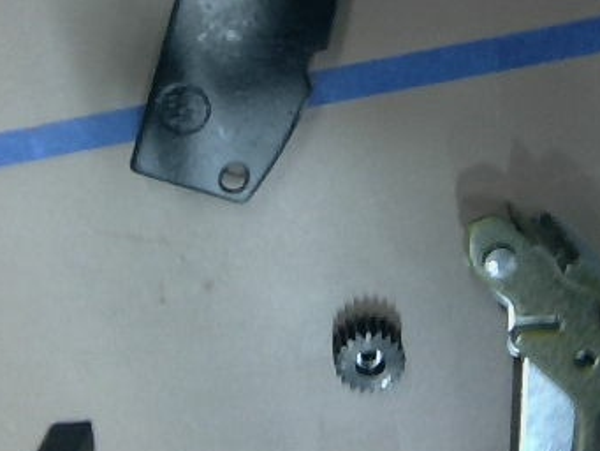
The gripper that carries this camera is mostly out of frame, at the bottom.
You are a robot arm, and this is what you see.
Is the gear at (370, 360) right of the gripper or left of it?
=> right
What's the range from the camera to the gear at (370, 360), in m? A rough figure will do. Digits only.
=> 0.25
